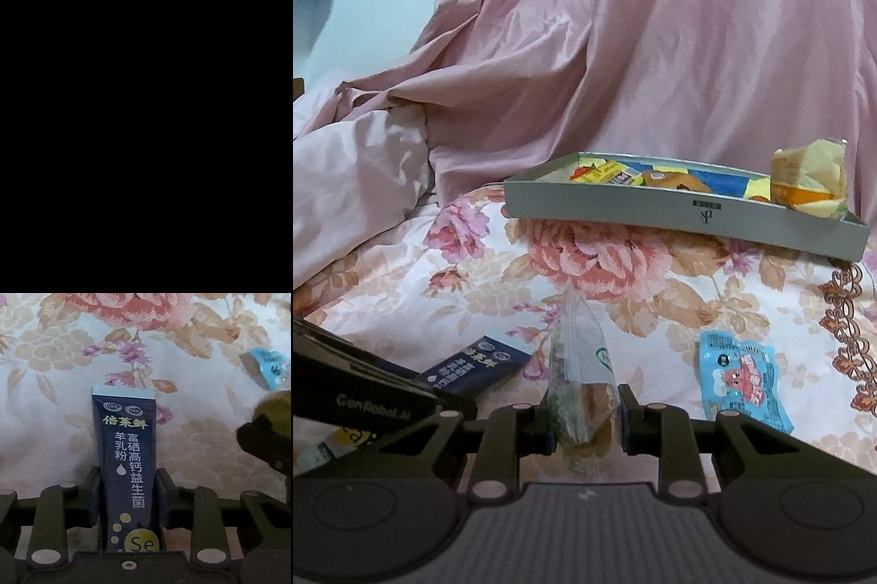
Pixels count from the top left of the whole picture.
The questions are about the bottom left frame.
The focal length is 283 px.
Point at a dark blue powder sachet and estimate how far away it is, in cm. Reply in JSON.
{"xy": [125, 453], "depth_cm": 14.8}
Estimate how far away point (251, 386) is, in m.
0.238
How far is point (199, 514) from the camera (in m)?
0.081
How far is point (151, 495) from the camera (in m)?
0.132
